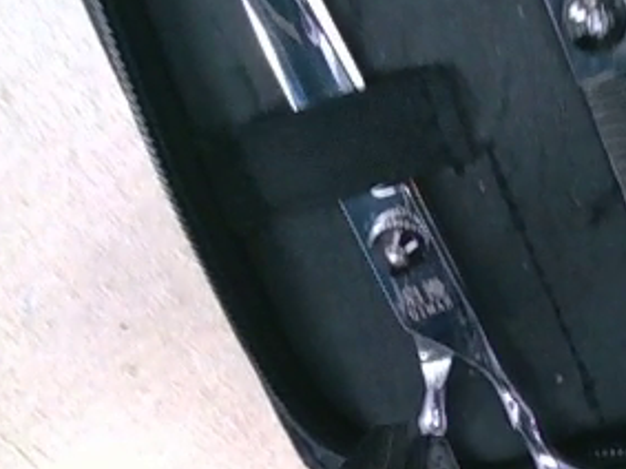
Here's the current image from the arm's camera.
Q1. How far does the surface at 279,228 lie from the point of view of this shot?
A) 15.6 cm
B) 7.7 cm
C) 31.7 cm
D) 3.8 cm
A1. A) 15.6 cm

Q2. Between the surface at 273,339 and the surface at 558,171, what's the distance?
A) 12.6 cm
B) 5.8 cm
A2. B) 5.8 cm

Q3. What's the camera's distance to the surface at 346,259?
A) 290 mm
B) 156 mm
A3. B) 156 mm

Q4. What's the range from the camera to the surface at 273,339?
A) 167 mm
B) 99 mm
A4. A) 167 mm

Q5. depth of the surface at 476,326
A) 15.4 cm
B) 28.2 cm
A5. A) 15.4 cm

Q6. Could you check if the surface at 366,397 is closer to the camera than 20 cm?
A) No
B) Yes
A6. B) Yes

